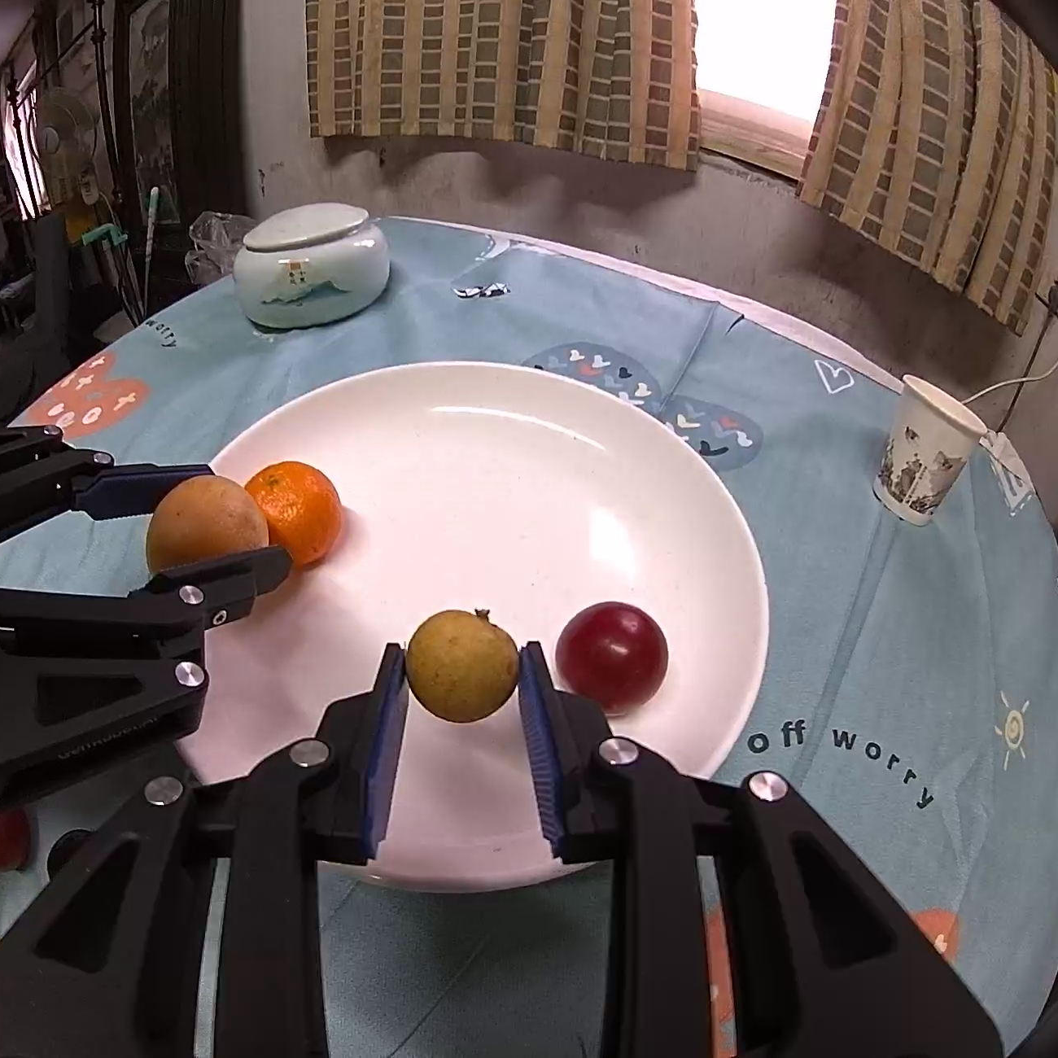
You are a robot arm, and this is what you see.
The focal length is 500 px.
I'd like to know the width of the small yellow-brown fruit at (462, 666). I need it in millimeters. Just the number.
25

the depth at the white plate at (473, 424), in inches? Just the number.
11

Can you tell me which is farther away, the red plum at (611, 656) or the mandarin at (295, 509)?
mandarin

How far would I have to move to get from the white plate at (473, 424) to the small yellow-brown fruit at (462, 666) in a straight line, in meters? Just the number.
0.19

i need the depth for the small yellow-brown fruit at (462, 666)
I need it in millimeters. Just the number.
103

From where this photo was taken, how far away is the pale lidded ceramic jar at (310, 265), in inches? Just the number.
13

